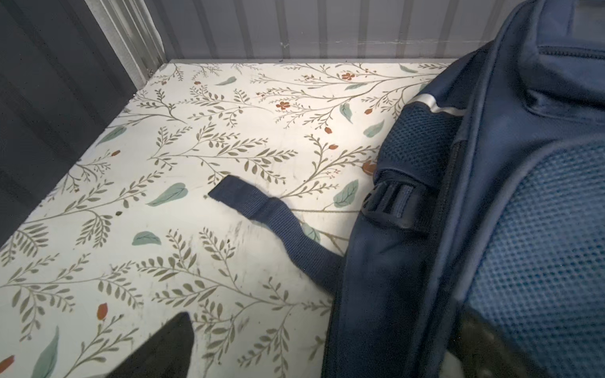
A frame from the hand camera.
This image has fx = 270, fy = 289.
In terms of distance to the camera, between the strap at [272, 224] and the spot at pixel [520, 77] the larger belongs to the strap at [272, 224].
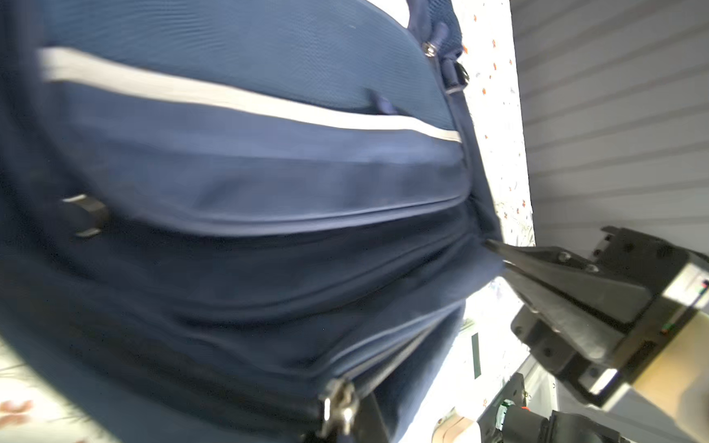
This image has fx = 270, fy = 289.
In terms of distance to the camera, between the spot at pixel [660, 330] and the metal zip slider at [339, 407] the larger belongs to the spot at pixel [660, 330].
